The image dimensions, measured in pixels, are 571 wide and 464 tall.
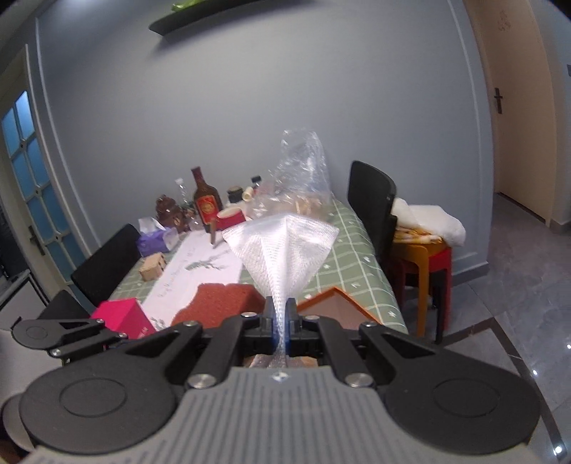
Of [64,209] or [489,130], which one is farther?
[64,209]

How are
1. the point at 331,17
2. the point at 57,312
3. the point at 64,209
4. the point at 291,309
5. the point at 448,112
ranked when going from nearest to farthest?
the point at 291,309 → the point at 57,312 → the point at 331,17 → the point at 448,112 → the point at 64,209

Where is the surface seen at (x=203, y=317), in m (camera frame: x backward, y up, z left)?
(-0.197, -0.060, 0.060)

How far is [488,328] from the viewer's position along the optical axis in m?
1.003

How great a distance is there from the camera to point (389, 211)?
1.825 feet

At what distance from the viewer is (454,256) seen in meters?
1.268

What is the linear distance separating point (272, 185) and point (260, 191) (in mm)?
56

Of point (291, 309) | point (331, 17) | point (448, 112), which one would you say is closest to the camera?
point (291, 309)

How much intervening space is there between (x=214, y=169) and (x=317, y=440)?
1.121 m

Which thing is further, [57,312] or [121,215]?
[121,215]

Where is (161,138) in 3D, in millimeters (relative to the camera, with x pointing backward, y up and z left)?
(-1006, 436, 507)

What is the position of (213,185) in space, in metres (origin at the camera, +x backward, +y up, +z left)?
(-1.103, 0.235, 0.285)

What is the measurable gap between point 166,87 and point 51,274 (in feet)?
5.645

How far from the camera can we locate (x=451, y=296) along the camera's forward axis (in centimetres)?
128.7

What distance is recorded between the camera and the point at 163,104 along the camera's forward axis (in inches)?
36.85

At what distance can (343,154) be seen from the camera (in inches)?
40.61

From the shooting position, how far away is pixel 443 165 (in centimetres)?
103.9

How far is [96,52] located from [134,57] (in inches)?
9.65

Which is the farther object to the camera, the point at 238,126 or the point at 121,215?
the point at 121,215

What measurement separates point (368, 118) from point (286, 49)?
42.7 cm

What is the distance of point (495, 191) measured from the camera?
2.085 metres

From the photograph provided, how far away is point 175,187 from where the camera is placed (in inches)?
43.71

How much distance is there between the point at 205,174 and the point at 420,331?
46.19 inches
